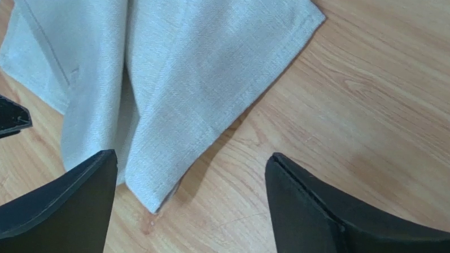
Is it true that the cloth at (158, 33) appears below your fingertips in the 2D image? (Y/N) N.
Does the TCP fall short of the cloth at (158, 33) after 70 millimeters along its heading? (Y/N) Y.
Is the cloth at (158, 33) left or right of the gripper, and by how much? Left by 25 millimeters.
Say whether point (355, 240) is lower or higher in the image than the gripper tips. Lower.
